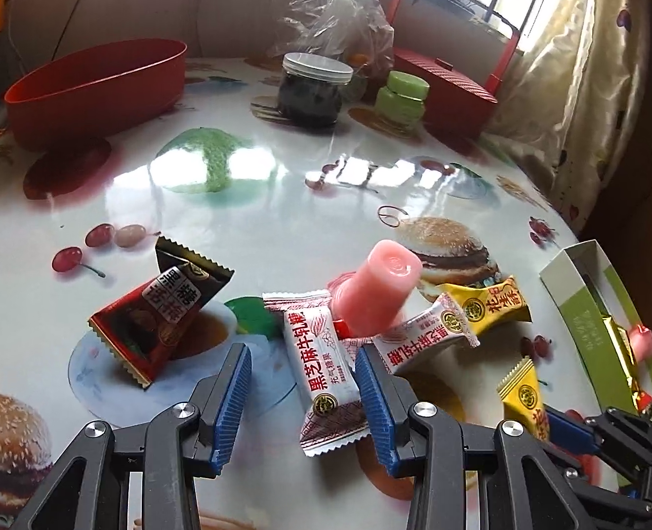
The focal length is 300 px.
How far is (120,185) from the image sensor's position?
0.167m

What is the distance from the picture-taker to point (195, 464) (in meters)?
0.060

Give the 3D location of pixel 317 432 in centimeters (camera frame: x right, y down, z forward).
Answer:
(-0.2, 6.4, 10.5)

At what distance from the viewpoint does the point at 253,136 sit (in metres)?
0.238

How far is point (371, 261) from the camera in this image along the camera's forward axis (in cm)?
12.7

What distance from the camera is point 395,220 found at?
21.5 cm

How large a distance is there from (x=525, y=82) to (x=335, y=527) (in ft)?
2.941

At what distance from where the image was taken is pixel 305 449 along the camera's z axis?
0.332 ft

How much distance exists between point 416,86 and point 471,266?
0.223 meters

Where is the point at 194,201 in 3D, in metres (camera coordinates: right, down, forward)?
(-0.081, -0.040, 0.175)

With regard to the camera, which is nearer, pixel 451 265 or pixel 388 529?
pixel 388 529

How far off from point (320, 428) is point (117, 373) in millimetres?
90

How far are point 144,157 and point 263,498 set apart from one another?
0.230m

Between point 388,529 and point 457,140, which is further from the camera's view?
point 457,140

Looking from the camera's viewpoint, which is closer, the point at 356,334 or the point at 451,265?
the point at 356,334

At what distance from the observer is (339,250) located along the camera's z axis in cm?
18.2

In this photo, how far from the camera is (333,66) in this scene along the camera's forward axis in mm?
253

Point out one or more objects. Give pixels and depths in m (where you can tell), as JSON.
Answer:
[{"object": "dark red packet", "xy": [159, 314], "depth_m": 0.112}, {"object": "clear plastic bag", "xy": [332, 8]}, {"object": "white lid", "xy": [317, 66], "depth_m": 0.240}, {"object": "pink jelly cup", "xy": [377, 297], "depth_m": 0.129}, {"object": "red box", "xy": [443, 91], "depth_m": 0.351}, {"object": "yellow peanut crisp packet", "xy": [491, 308], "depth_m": 0.162}]
